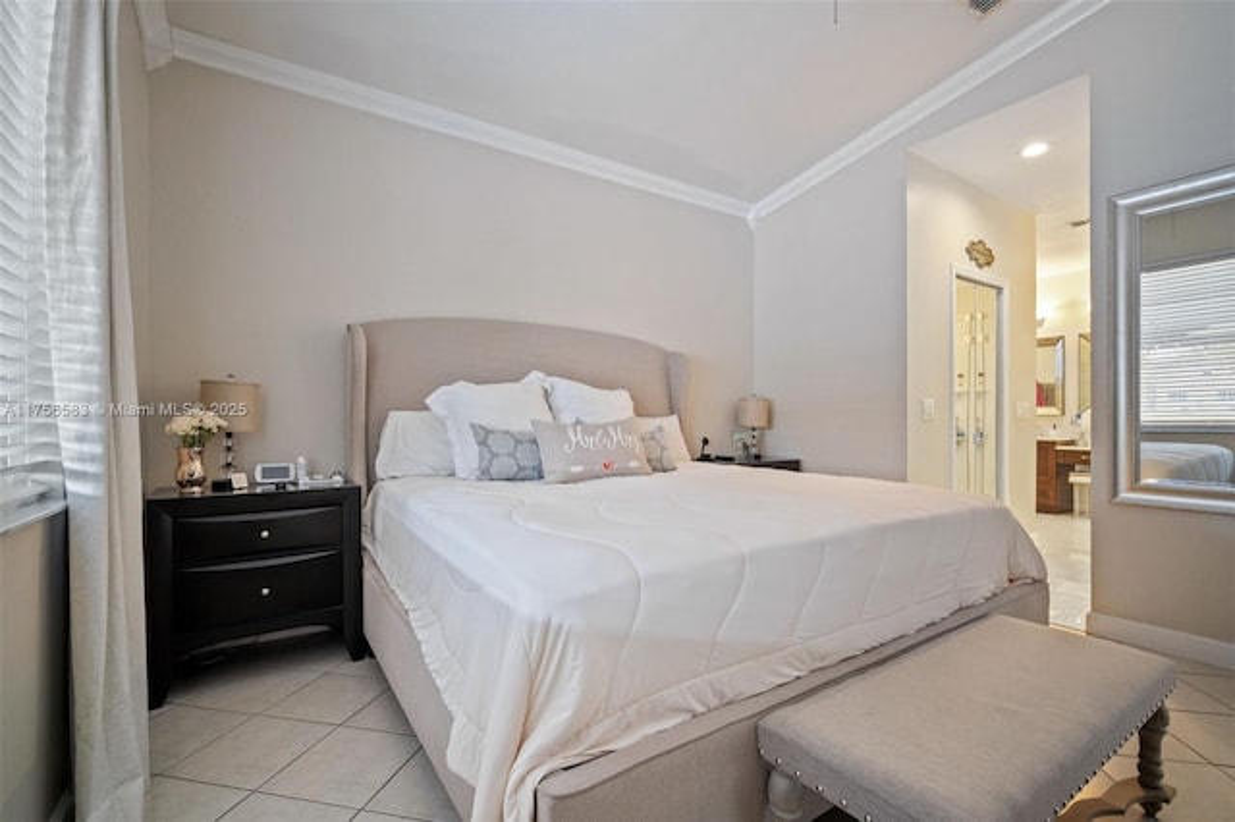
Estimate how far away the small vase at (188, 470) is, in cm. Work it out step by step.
Edge pixels: (191, 447), (191, 492)
True size ≈ 18.7 cm
Size in pixels = 492 - 447 = 45 px
Focal length ≈ 540 px
Depth = focal length · true size / size in pixels = 540 · 18.7 / 45 = 224.4 cm
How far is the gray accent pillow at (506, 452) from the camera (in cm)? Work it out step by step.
Edge pixels: (470, 424), (543, 477)
True size ≈ 41.8 cm
Size in pixels = √((543 - 470)² + (477 - 424)²) = 90 px
Depth = focal length · true size / size in pixels = 540 · 41.8 / 90 = 250.8 cm
